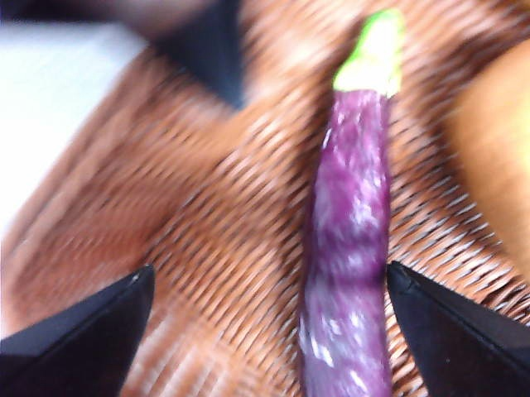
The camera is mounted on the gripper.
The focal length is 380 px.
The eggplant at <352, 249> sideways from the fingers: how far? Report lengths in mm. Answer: Around 26 millimetres right.
